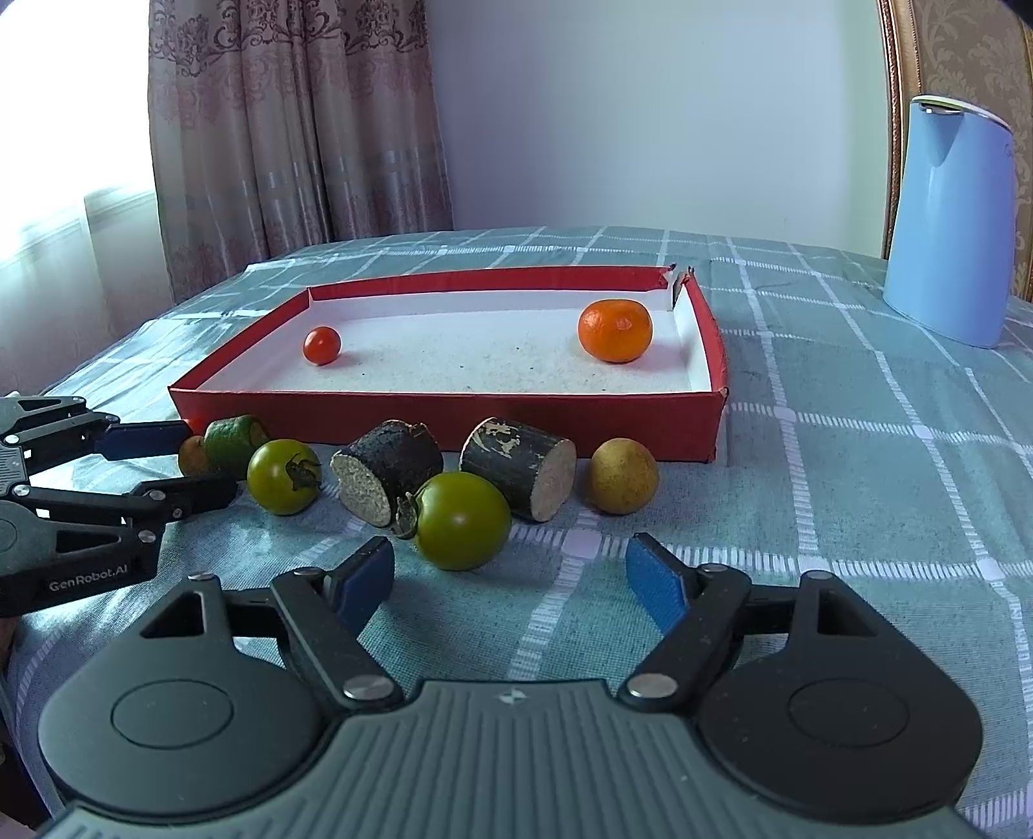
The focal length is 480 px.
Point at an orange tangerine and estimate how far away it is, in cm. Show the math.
Position in the image: (614, 330)
Edge pixels: (578, 331), (652, 331)
Apparent span = 652 - 578 = 74 px
True span ≈ 4.5 cm
Distance = focal length × true span / apparent span = 480 × 4.5 / 74 = 29.2 cm
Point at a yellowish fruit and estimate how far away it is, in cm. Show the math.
Position in the image: (622, 467)
Edge pixels: (623, 437), (623, 514)
Apparent span = 514 - 437 = 77 px
True span ≈ 2.9 cm
Distance = focal length × true span / apparent span = 480 × 2.9 / 77 = 18.1 cm
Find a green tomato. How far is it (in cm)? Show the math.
Position in the image: (460, 511)
Edge pixels: (461, 471), (464, 570)
Apparent span = √((464 - 461)² + (570 - 471)²) = 99 px
True span ≈ 3.3 cm
Distance = focal length × true span / apparent span = 480 × 3.3 / 99 = 16.0 cm
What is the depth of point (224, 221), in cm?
89.5
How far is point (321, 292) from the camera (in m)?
0.397
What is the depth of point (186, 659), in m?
0.053
